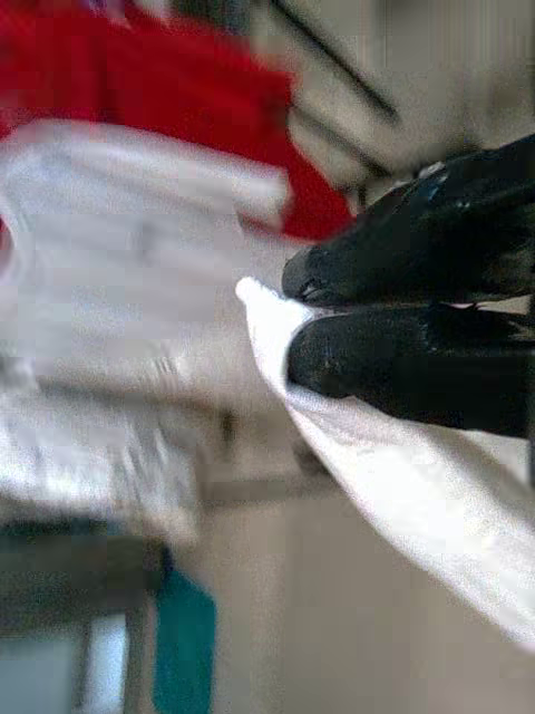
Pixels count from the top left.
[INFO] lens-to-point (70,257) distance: 54.7 centimeters
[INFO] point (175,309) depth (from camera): 66.4 centimeters
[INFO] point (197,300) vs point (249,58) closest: point (249,58)
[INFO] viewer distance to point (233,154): 59.8 centimeters
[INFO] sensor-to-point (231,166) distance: 52.2 centimeters
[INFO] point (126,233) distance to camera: 55.1 centimeters
